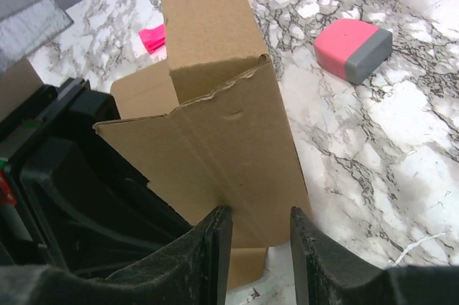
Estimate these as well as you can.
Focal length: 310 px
Q1. Which of the image's two halves, right or left, should you print if you want the pink eraser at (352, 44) in the print?
A: right
B: left
A1. A: right

Q2. Hit the pink eraser sideways toward the nearest side edge of the frame. Which way is that, right or left?
A: left
B: right
A2. B: right

